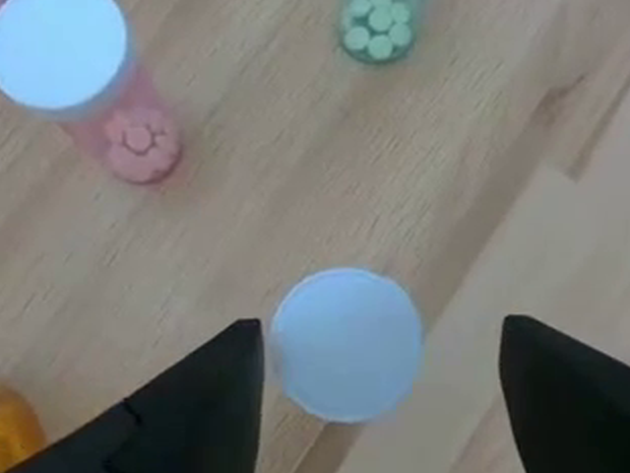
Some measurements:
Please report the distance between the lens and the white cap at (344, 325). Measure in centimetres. 11.1 cm
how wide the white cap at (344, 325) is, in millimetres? 25 mm
